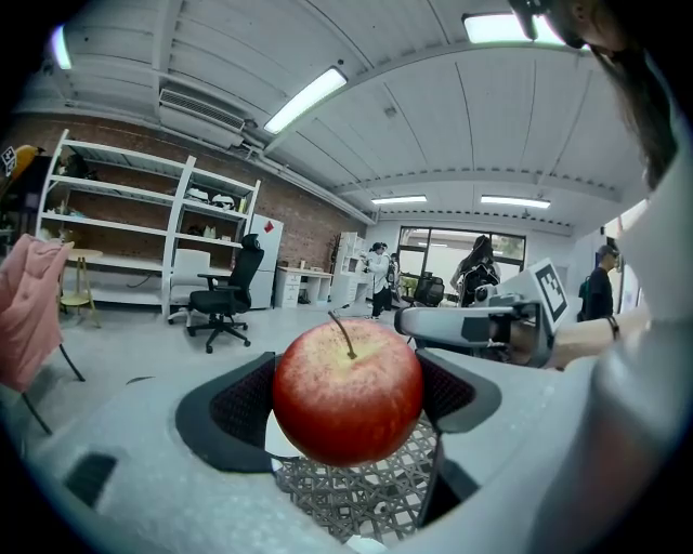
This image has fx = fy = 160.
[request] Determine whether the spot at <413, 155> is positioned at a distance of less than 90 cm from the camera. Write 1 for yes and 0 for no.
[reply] 0
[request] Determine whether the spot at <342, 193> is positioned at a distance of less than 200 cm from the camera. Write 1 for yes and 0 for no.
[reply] 0
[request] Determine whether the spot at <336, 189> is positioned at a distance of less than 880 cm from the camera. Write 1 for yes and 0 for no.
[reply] 1
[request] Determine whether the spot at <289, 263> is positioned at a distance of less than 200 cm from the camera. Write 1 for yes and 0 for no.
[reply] 0
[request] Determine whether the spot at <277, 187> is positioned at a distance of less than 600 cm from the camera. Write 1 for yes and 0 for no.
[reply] 1
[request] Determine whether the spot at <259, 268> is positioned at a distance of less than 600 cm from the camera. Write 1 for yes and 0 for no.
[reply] 1
